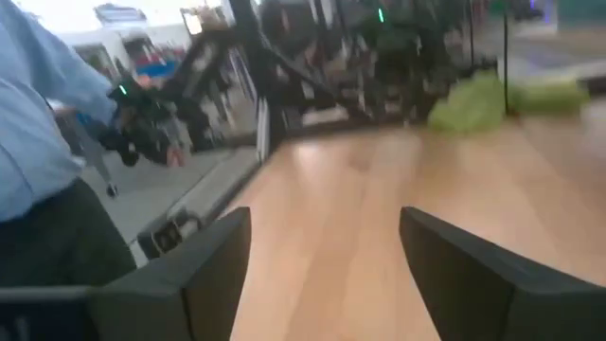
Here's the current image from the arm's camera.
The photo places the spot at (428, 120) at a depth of 64 cm.
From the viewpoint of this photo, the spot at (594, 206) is 31 cm away.
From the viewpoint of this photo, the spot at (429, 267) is 9 cm away.
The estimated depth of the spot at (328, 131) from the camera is 73 cm.
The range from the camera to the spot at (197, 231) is 46 cm.
